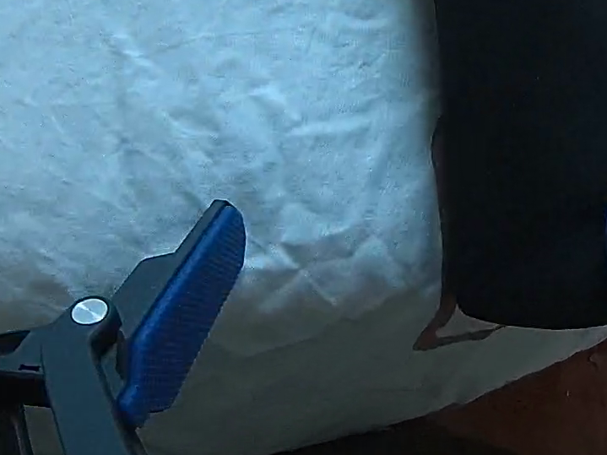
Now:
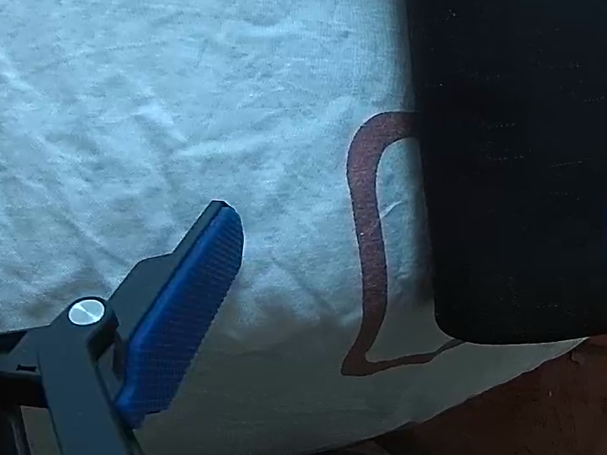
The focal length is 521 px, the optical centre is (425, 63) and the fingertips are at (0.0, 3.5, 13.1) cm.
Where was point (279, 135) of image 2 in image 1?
[377, 117]
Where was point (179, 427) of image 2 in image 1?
[245, 402]
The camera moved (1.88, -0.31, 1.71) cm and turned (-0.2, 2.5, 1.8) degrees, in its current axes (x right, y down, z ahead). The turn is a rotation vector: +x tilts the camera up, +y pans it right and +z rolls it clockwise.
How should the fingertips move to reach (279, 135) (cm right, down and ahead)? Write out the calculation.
Match in image 1: (377, 117)
Lens distortion: small
With the camera's turn undone = (377, 117) rotated by (0.2, -2.5, -1.8) degrees = (356, 117)
Shift in x = 356 - 279 = 77 px
Pixels from centre = 356 - 425 = -69 px
Depth = (focal length × move right - pixels from centre × move ahead) / shift = (521 × 1.88 - (-69) × 1.71) / 77 = (979.48 - (-117.99)) / 77 = 1097.47 / 77 = 14.3 cm
Right of the camera ≈ -4.2 cm
Down from the camera ≈ 2.0 cm
From the fingertips = (right, down, depth) - fingertips = (-4.2, 2.0, 14.3) - (0.0, 3.5, 13.1) = (-4.2, -1.5, 1.2) cm
If I closed now, would that point be between the fingertips? no
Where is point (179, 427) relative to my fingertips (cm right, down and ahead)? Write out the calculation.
Match in image 1: (245, 402)
Lens distortion: too large to triangulate
Estimated depth ≈ 11.7 cm
Right of the camera ≈ -7.6 cm
Down from the camera ≈ 11.2 cm
From the fingertips = (right, down, depth) - fingertips = (-7.6, 11.2, 11.7) - (0.0, 3.5, 13.1) = (-7.6, 7.7, -1.4) cm
If I closed now, would that point be between the fingertips? no
